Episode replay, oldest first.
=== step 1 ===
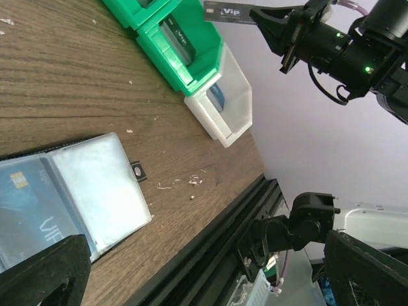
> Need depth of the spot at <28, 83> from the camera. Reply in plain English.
Roughly 220 mm.
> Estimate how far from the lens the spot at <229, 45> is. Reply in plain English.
The spot at <229, 45> sits about 773 mm away.
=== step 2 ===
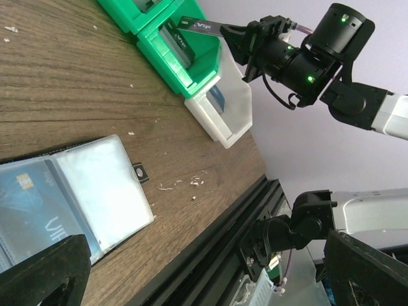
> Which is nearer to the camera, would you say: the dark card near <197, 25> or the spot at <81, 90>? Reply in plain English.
The spot at <81, 90> is closer.
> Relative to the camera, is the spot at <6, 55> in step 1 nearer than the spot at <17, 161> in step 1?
No
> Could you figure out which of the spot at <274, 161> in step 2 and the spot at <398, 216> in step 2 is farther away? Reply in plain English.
the spot at <274, 161> in step 2
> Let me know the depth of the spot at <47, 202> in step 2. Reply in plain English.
189 mm.
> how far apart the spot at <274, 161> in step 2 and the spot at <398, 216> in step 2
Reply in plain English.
Close to 413 mm.
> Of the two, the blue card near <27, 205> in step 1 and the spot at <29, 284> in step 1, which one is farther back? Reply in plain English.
The blue card near <27, 205> in step 1 is the farther one.
